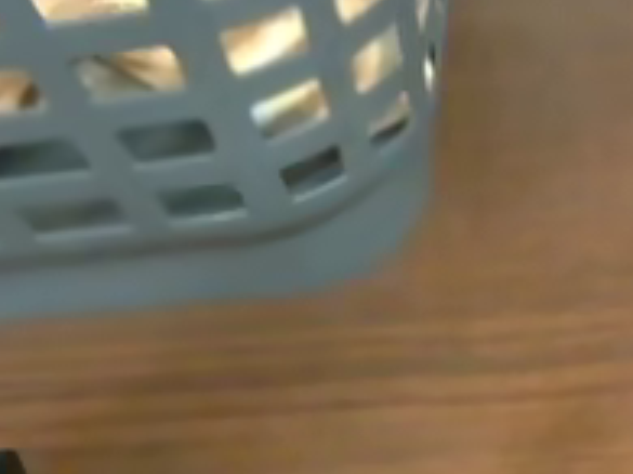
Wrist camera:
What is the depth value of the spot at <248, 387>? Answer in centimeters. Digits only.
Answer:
30.5
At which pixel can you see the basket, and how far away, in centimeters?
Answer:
<53, 202>, 30.3 cm
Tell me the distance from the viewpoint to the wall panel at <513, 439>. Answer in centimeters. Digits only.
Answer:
not in view
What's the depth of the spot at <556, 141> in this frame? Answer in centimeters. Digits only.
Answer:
33.7
